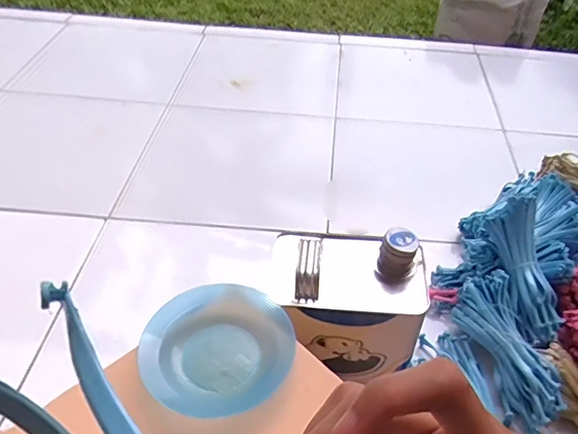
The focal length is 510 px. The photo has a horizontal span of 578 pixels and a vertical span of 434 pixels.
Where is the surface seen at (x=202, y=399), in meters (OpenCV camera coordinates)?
(-0.071, 0.151, 0.415)

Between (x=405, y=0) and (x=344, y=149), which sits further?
(x=405, y=0)

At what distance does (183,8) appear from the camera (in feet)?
6.93

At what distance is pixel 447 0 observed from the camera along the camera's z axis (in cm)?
167.6

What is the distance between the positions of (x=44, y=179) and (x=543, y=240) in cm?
92.9

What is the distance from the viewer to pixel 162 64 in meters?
1.49

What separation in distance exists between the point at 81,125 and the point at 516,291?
899 mm

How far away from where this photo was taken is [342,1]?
7.276ft

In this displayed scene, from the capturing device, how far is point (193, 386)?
0.42 metres

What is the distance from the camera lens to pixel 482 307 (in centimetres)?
69.5

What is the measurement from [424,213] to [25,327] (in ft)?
3.30

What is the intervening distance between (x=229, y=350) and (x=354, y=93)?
47.27 inches

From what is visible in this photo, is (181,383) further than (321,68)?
No

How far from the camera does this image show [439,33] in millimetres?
1881

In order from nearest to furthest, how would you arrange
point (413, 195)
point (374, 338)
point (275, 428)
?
point (275, 428)
point (374, 338)
point (413, 195)

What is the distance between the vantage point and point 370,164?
1.36 m

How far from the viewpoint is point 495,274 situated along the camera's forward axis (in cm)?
71.6

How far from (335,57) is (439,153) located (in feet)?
1.46

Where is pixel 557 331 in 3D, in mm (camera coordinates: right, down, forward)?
(391, 167, 701)

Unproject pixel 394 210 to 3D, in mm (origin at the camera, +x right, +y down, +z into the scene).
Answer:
(306, -18, 1445)

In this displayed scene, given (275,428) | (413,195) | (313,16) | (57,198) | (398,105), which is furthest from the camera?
(313,16)

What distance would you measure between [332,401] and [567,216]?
2.362 feet

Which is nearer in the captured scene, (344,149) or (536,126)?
(344,149)
